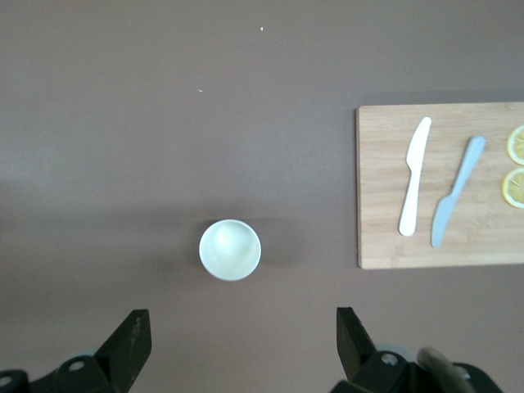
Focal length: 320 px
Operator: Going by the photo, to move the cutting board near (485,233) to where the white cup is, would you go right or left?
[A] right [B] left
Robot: [B] left
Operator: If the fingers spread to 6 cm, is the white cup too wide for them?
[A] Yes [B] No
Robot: [A] Yes
